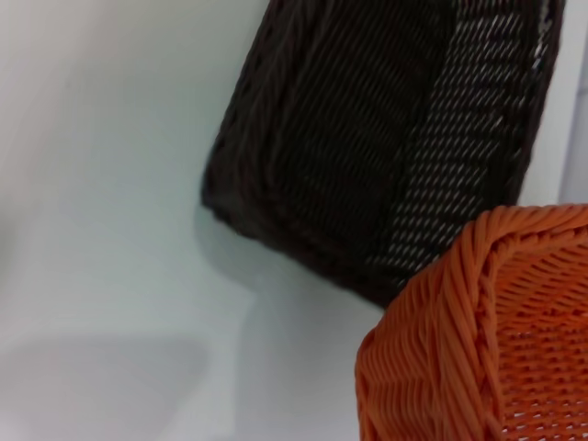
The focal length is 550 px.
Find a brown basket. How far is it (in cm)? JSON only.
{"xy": [380, 124], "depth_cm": 41.7}
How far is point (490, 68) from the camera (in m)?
0.42
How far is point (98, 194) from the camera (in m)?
0.29
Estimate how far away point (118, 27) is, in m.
0.30
